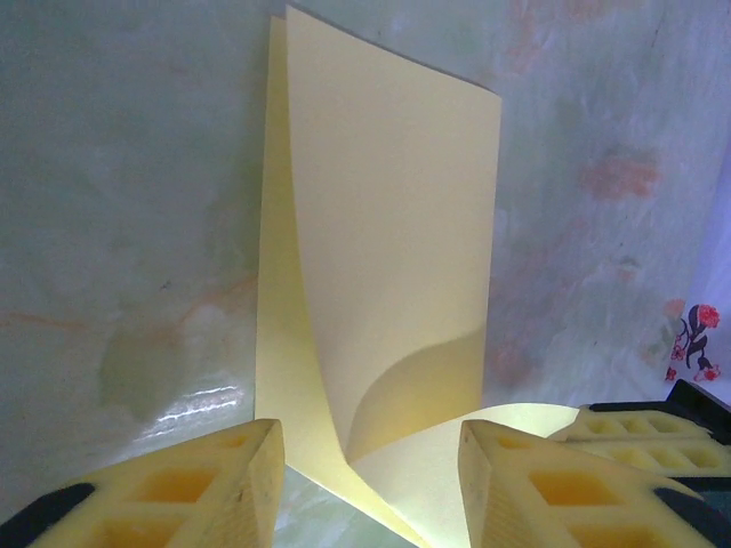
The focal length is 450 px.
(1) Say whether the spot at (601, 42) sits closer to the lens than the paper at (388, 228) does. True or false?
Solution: false
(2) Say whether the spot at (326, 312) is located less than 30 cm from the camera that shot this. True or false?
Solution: true
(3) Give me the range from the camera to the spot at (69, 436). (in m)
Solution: 0.085 m
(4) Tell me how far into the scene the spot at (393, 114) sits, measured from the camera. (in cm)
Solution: 12.7 cm
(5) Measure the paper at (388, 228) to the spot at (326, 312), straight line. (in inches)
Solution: 1.3 in
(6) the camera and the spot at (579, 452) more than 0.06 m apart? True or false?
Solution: true
